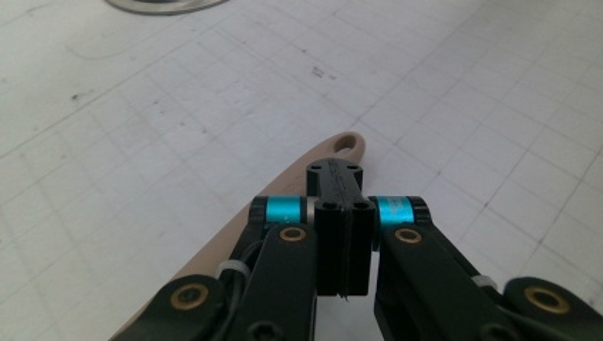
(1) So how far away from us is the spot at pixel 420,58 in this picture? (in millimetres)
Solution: Looks like 182mm.
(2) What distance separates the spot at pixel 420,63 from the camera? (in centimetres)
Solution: Roughly 18.1cm.
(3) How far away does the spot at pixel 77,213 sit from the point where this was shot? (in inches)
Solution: I'd say 5.7in.
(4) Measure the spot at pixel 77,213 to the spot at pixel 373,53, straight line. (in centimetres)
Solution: roughly 18.1cm
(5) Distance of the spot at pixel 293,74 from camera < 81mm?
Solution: No
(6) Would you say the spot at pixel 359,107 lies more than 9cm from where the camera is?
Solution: Yes
